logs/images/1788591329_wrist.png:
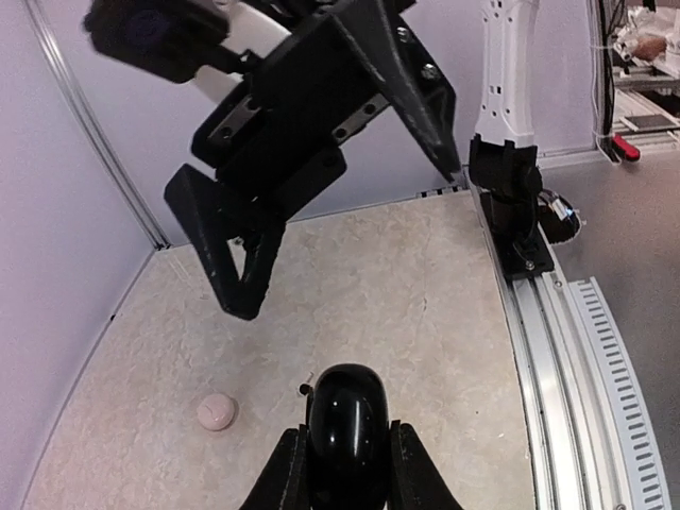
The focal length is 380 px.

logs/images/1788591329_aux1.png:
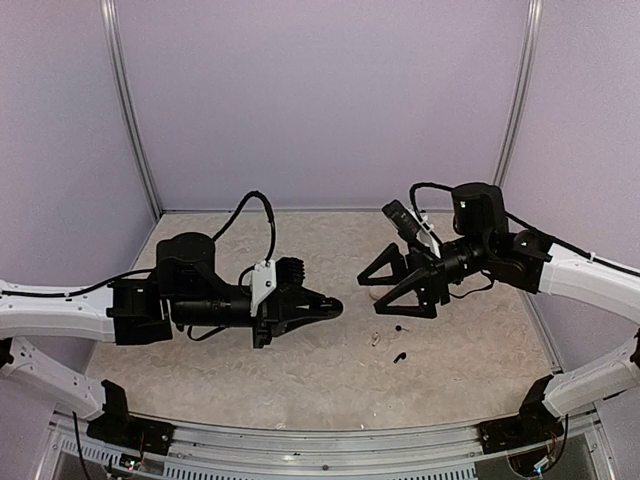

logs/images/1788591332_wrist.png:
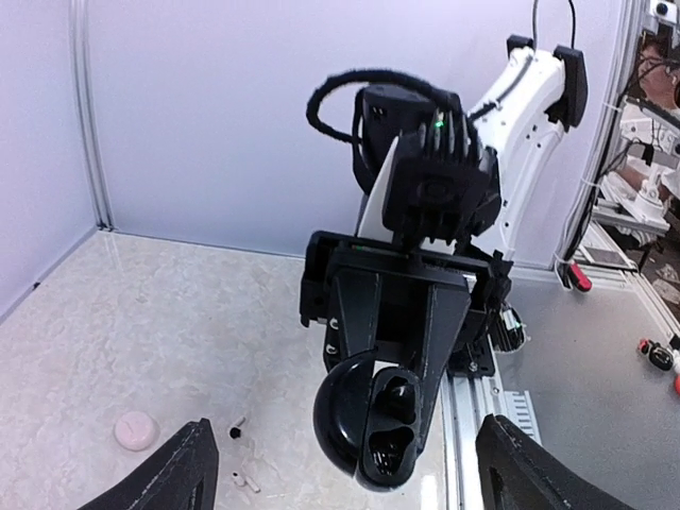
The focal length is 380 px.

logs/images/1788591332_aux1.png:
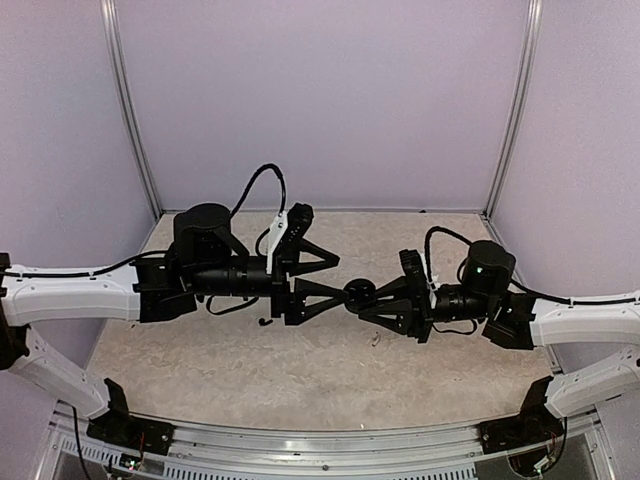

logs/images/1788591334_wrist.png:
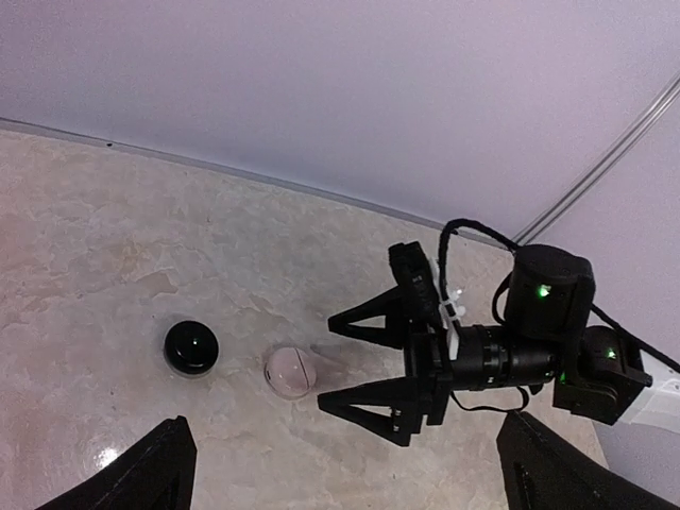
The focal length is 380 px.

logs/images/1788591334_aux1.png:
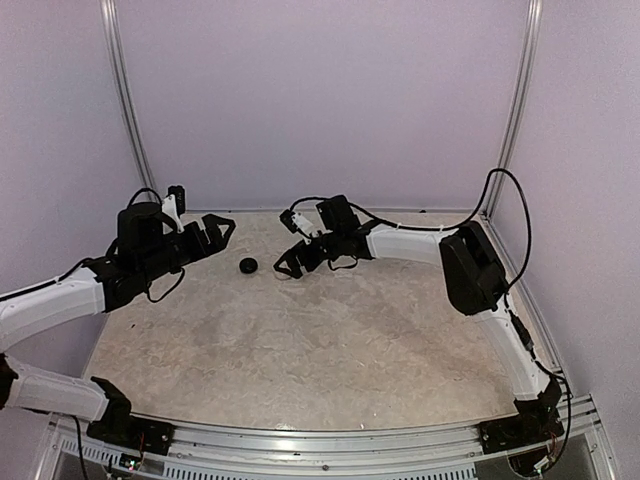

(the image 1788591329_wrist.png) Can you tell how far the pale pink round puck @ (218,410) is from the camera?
410 mm
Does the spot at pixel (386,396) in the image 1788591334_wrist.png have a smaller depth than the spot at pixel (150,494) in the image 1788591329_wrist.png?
yes
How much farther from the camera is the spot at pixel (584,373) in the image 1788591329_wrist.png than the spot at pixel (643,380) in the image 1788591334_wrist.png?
96 mm
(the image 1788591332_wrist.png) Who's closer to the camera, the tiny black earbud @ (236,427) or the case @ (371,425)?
the case
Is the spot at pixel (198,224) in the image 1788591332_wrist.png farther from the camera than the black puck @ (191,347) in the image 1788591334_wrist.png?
yes
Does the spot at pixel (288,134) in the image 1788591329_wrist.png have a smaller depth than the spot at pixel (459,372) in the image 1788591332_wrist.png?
yes
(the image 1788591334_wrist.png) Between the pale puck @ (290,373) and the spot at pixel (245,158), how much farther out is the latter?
192 mm
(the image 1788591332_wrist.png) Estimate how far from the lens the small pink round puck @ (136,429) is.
348 mm
